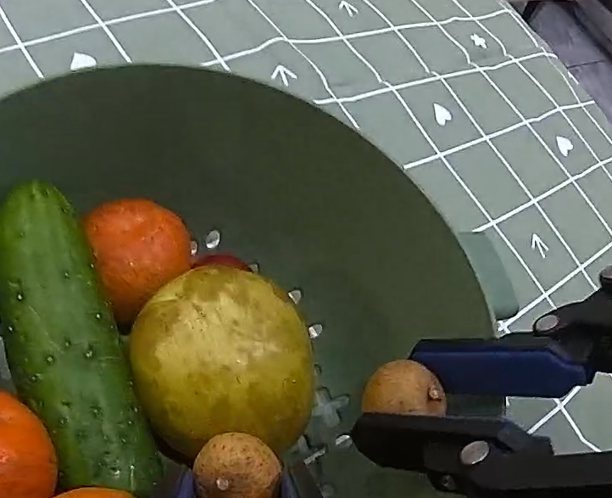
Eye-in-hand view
Question: Need the closer of the spot at pixel 158,86 and the spot at pixel 219,217 to the camera.
Answer: The spot at pixel 158,86.

Question: The spot at pixel 459,115 — depth? No need to be exact. Say it as you would aloud.
Answer: Three hundred ninety-one millimetres.

Question: what is distance of the spot at pixel 127,114 to the camera
No need to be exact. Say it as you would aloud.
Answer: Two hundred sixteen millimetres.

Question: Would you say the spot at pixel 30,305 sits under 100 millimetres away from the camera?
Answer: Nope.

Question: How far back from the lens is the spot at pixel 50,232? No need to be exact. Say it as you would aloud.
Answer: One hundred ninety-one millimetres.

